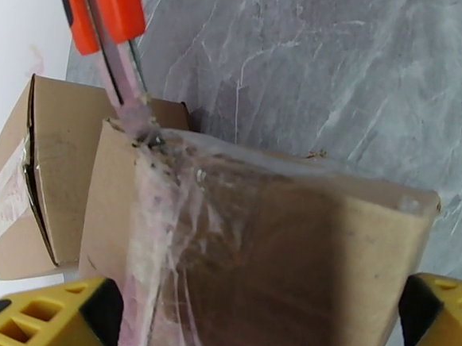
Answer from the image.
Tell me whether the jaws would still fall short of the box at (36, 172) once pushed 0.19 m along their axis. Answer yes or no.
No.

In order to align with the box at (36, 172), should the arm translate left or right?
Left.

